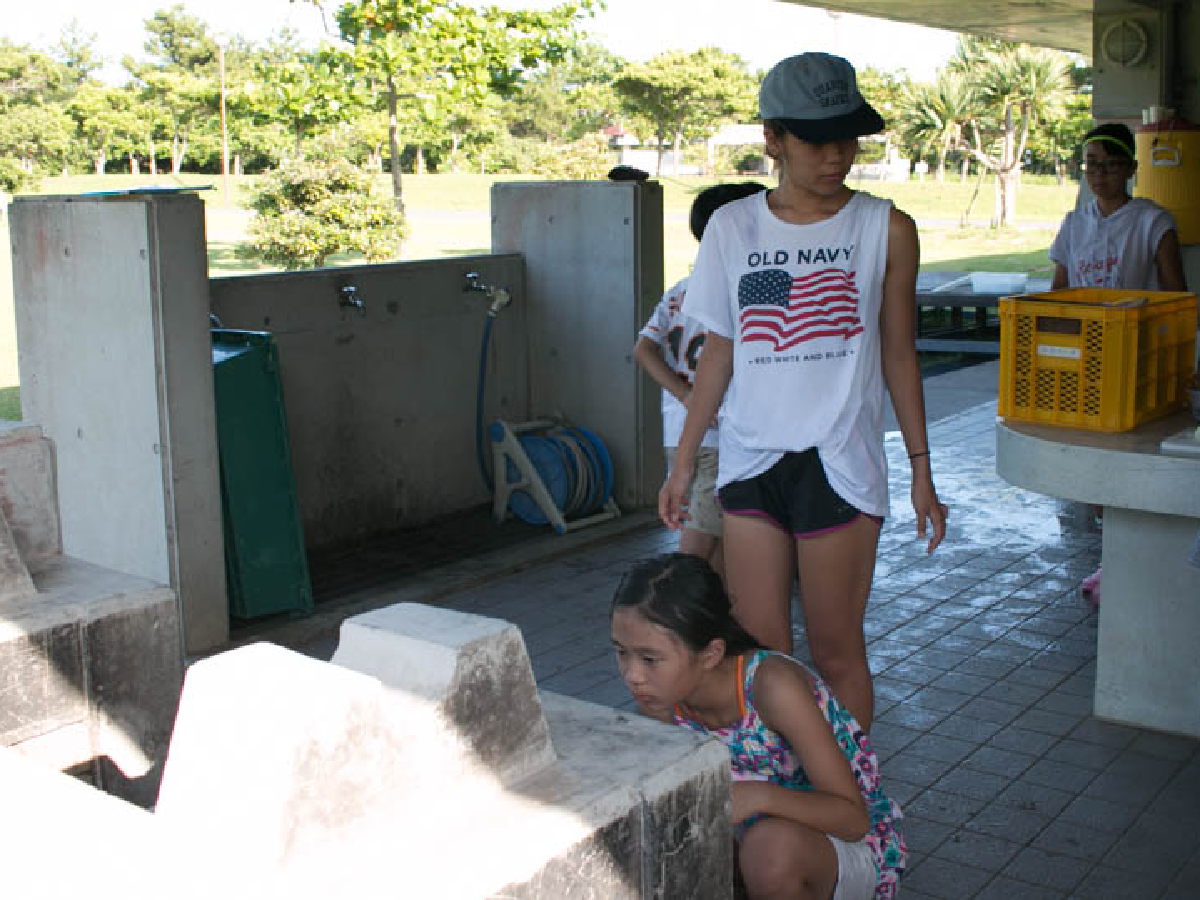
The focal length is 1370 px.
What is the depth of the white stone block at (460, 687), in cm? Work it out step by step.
Edge pixels: (345, 619), (550, 763)
True span: about 30.3 cm
Span in the image = sqrt((550 - 345)^2 + (763 - 619)^2) = 251 px
Distance = focal length * true span / span in the image = 1370 * 30.3 / 251 = 165.4 cm
